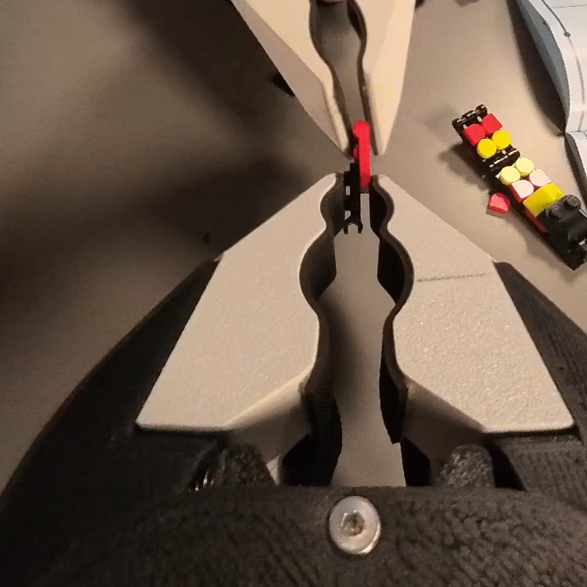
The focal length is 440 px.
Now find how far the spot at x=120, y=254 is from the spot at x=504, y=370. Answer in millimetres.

163

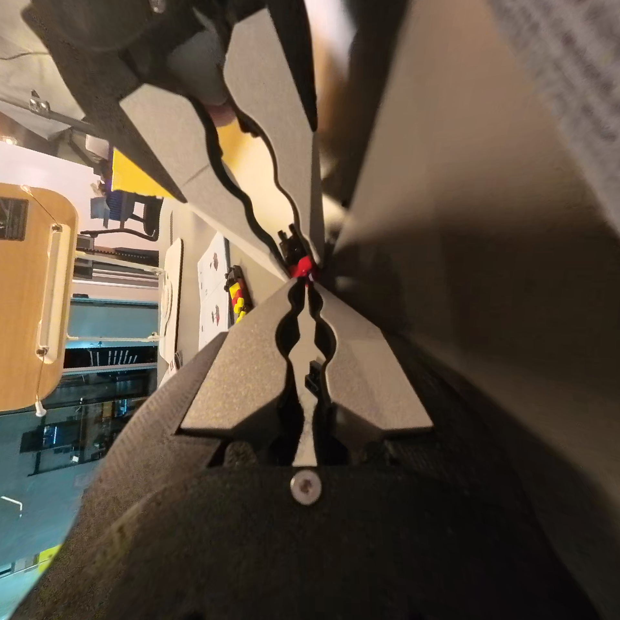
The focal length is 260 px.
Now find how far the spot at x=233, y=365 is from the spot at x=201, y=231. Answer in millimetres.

338

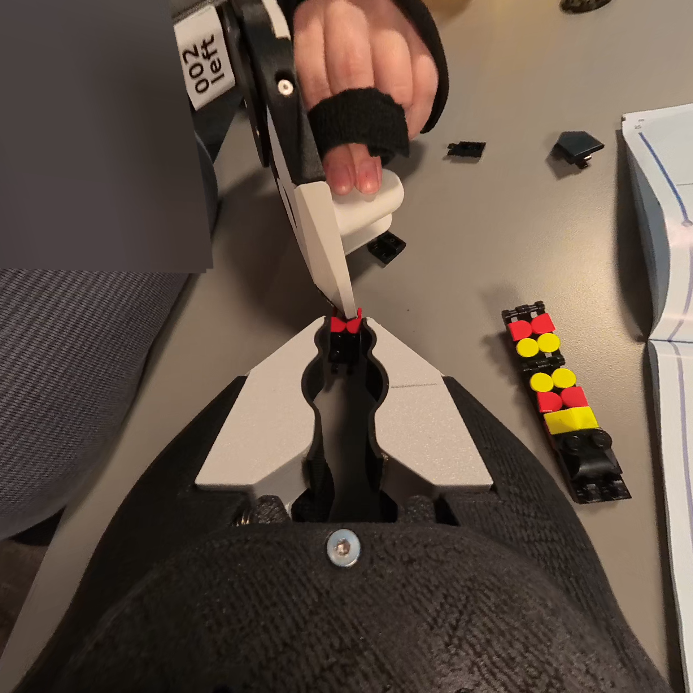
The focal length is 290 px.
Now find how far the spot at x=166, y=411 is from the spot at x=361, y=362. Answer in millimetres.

131

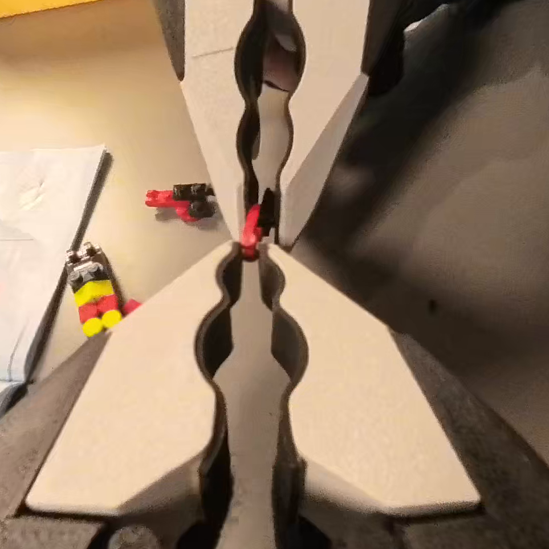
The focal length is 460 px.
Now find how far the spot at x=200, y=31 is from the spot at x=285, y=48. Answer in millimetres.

57

